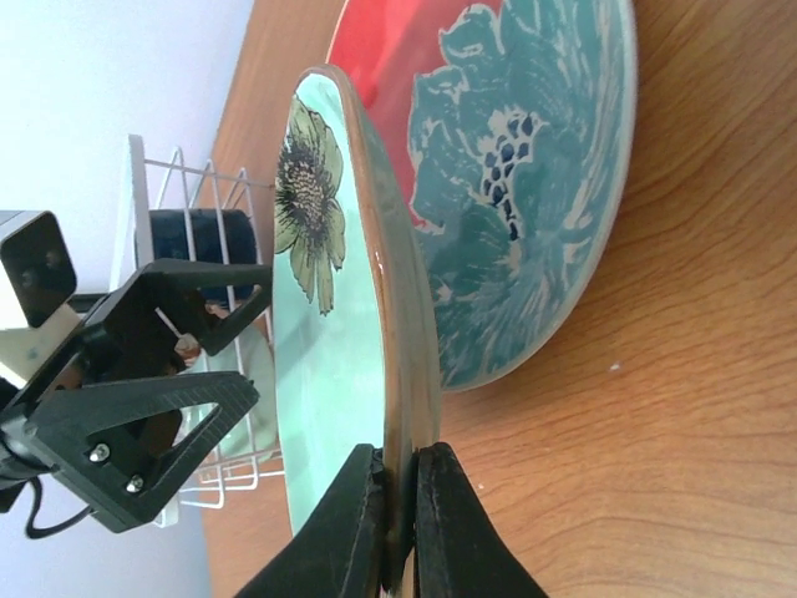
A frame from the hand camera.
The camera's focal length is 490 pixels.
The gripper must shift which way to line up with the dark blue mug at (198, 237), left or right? left
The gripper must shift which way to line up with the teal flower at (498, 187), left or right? right
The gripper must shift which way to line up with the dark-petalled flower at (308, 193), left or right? left
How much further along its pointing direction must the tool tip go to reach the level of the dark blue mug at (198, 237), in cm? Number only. 30.6
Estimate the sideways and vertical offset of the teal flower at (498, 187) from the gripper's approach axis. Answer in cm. right by 3.8 and up by 2.1
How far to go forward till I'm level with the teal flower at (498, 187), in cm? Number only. 12.6
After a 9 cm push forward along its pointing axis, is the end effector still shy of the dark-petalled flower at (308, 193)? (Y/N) Y
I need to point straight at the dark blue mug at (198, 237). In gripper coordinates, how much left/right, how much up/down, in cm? left by 17.1 and down by 7.0
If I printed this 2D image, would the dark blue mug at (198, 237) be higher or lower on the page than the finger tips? higher
